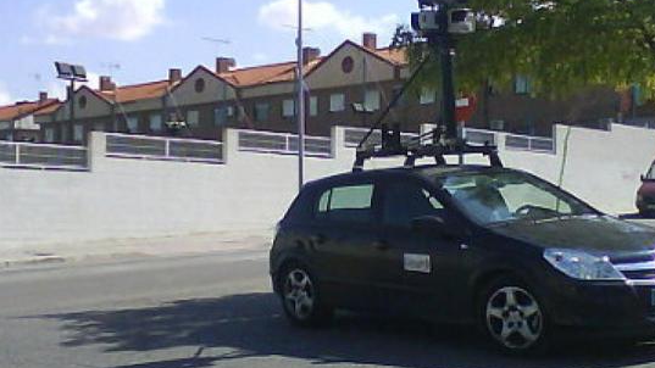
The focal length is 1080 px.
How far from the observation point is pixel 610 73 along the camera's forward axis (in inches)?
527

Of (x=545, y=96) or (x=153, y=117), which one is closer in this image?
(x=545, y=96)

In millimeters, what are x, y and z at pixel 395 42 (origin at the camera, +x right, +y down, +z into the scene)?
(915, -1905, 14448)

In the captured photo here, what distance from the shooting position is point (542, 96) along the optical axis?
15025 millimetres

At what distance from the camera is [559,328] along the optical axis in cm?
788

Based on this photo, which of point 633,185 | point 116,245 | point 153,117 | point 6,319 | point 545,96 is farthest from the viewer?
point 153,117

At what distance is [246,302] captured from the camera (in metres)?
12.8

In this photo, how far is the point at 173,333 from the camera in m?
10.6

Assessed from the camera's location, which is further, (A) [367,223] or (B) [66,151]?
(B) [66,151]

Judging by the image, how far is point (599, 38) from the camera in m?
12.3

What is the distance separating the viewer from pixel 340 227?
32.4 ft

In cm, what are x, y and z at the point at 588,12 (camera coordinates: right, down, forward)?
(295, -194, 1208)

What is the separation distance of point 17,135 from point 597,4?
2055 inches

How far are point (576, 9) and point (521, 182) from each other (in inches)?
135

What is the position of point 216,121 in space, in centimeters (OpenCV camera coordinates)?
(-741, -421, 7290)

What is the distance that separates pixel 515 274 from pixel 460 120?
13283 millimetres

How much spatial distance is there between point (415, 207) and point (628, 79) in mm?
5747

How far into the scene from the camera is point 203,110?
74194 millimetres

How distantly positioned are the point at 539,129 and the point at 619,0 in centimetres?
4527

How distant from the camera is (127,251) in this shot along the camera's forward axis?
87.8 feet

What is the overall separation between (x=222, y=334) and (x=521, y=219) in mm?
3183

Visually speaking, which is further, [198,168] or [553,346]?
[198,168]

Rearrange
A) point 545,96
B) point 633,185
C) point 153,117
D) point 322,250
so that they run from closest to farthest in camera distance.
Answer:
point 322,250 < point 545,96 < point 633,185 < point 153,117
